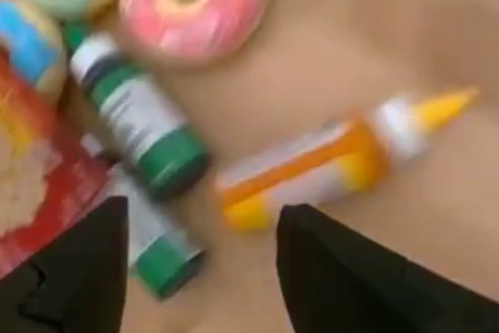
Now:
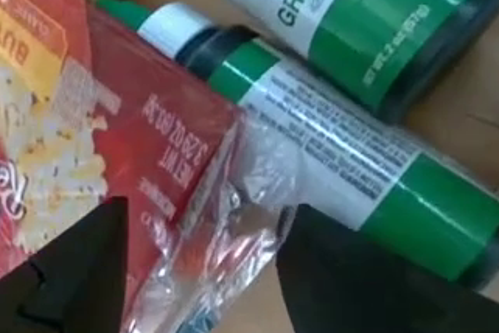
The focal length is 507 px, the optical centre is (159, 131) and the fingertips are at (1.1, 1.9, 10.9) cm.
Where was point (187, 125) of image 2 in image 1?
[91, 176]
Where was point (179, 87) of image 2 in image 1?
[90, 160]
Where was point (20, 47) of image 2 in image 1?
[11, 124]
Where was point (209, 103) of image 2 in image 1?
[100, 169]
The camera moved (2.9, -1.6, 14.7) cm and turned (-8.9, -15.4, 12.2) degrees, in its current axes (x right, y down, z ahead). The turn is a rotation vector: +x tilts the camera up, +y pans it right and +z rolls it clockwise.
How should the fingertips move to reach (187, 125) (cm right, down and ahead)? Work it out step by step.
Same point in image 1: (91, 176)
Lens distortion: small
Corrected for the turn = (91, 176) rotated by (8.9, 15.4, -12.2) degrees = (230, 96)
Shift in x = 230 - 187 = 43 px
Pixels from centre = 230 - 159 = 71 px
Depth = (focal length * move right - pixels from centre * move ahead) / shift = (507 * 2.9 - 71 * 14.7) / 43 = (1470.3 - 1043.7) / 43 = 426.6 / 43 = 9.9 cm
Right of the camera = (x - centre x) * depth / focal length = (187 - 159) * 9.9 / 507 = 0.5 cm
Down from the camera = (y - centre y) * depth / focal length = (125 - 131) * 9.9 / 507 = -0.1 cm
From the fingertips = (right, down, depth) - fingertips = (0.5, -0.1, 9.9) - (1.1, 1.9, 10.9) = (-0.6, -2.0, -1.0) cm
Between the fingers? no
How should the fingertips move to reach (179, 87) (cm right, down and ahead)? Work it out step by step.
Same point in image 1: (90, 160)
Lens distortion: small
Corrected for the turn = (90, 160) rotated by (8.9, 15.4, -12.2) degrees = (226, 81)
Shift in x = 226 - 179 = 47 px
Pixels from centre = 226 - 159 = 67 px
Depth = (focal length * move right - pixels from centre * move ahead) / shift = (507 * 2.9 - 67 * 14.7) / 47 = (1470.3 - 984.9) / 47 = 485.4 / 47 = 10.3 cm
Right of the camera = (x - centre x) * depth / focal length = (179 - 159) * 10.3 / 507 = 0.4 cm
Down from the camera = (y - centre y) * depth / focal length = (87 - 131) * 10.3 / 507 = -0.9 cm
From the fingertips = (right, down, depth) - fingertips = (0.4, -0.9, 10.3) - (1.1, 1.9, 10.9) = (-0.7, -2.8, -0.6) cm
Between the fingers? no
